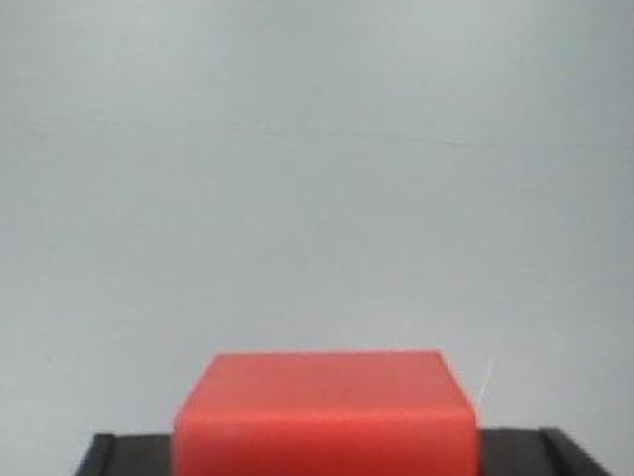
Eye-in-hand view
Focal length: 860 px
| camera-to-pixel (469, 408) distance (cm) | 9.0 |
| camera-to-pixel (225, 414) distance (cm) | 8.6 |
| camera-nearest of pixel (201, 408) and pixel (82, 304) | pixel (201, 408) |
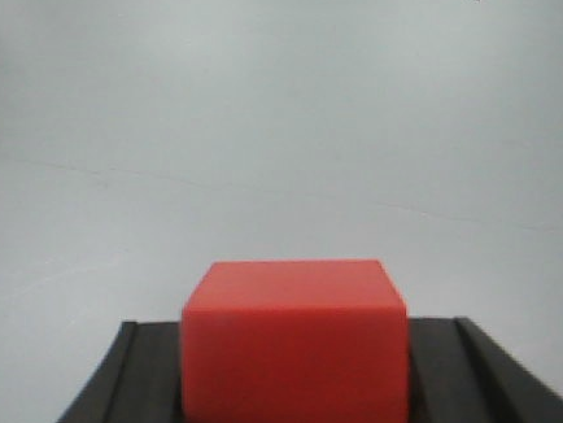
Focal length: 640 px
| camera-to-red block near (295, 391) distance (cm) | 8.8 |
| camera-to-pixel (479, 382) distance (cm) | 9.0 |
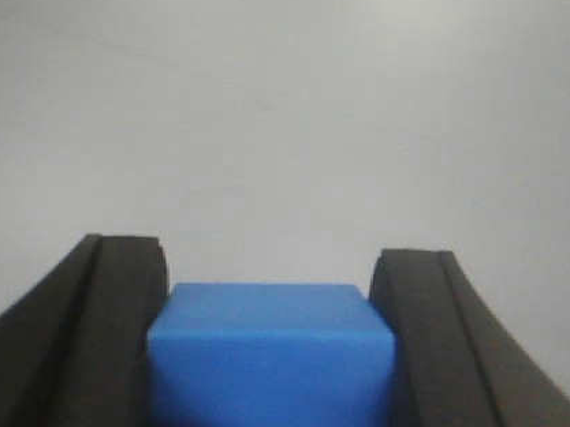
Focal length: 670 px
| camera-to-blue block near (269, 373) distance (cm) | 9.4 |
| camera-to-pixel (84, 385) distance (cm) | 8.2 |
